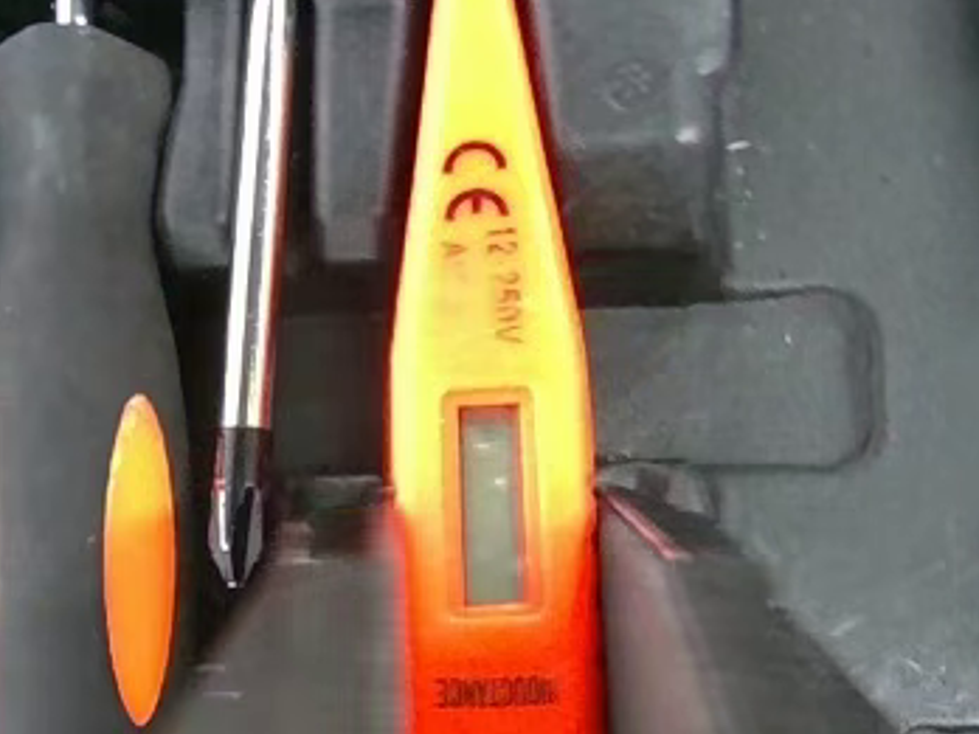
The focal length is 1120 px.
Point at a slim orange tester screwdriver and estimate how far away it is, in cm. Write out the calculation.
Position in the image: (476, 293)
Opposite edges: (392, 497), (594, 497)
Apparent span = 594 - 392 = 202 px
Actual span ≈ 1.6 cm
Distance from the camera = focal length * actual span / apparent span = 1120 * 1.6 / 202 = 8.9 cm
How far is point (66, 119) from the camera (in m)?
0.109
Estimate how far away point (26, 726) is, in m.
0.099
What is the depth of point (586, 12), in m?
0.105
